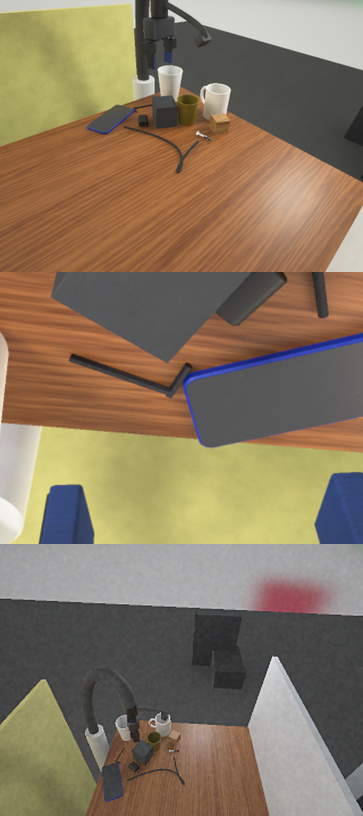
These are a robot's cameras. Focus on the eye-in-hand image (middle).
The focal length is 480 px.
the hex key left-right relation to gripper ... left
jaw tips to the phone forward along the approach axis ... 7 in
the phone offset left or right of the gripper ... right 4 in
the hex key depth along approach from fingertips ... 7 in
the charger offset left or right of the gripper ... right 2 in
